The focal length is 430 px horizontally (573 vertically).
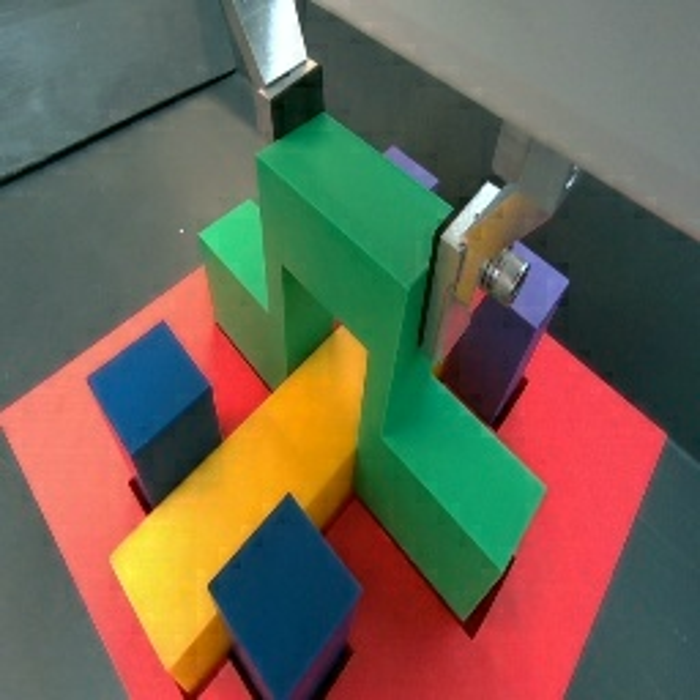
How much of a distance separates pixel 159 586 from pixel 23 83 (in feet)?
1.215

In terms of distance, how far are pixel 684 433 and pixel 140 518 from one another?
0.316 meters

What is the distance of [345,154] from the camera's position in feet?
0.424

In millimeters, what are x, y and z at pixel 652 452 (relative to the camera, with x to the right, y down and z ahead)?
(152, 38, 207)

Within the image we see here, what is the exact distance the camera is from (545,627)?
6.53 inches

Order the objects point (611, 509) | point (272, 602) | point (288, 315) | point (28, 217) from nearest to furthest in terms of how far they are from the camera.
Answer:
point (272, 602) < point (288, 315) < point (611, 509) < point (28, 217)

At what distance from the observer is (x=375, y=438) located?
14.7 centimetres

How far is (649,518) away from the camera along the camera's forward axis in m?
0.249

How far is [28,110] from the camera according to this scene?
0.351 meters

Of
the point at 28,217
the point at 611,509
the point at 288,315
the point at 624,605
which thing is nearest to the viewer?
the point at 288,315

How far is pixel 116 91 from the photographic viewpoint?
38.8 centimetres

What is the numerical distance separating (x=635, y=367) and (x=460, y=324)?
0.218 meters

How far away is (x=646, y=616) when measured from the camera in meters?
0.223

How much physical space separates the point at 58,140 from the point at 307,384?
0.329 meters

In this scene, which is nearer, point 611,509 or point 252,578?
point 252,578

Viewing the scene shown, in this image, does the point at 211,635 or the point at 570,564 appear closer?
the point at 211,635

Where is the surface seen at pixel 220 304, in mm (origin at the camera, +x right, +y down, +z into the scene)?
(-59, -16, 206)

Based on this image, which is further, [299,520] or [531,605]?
[531,605]

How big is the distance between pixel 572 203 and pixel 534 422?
128 millimetres

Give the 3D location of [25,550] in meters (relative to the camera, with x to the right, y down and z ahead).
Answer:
(-0.162, 0.077, 0.216)

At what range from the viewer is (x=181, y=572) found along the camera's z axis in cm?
13.9

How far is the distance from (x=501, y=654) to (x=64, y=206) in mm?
376

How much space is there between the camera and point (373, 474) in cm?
16.2
